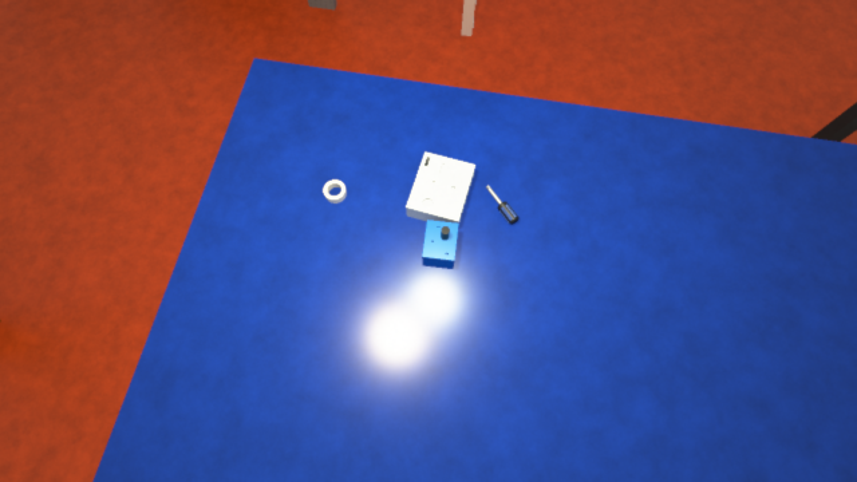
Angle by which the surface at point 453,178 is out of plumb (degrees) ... 90
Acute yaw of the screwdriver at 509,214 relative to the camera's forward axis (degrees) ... 33
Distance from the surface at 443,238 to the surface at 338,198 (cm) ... 26
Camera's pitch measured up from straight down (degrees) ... 21
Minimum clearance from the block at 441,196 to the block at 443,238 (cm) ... 1
